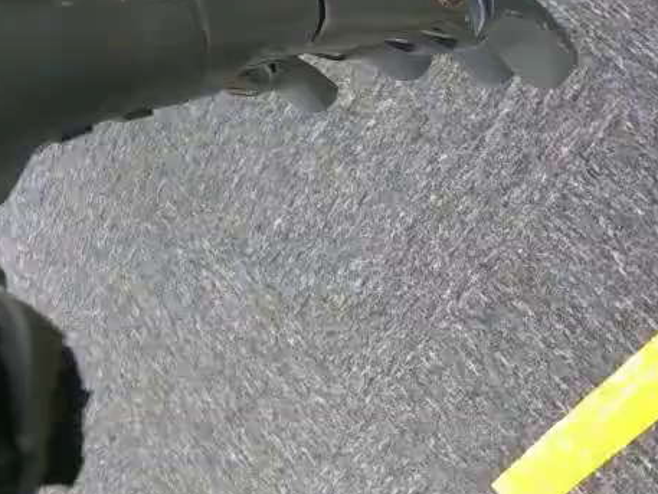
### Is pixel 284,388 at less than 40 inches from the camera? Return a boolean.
true

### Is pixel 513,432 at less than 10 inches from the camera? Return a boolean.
false

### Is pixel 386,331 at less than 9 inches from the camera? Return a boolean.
false

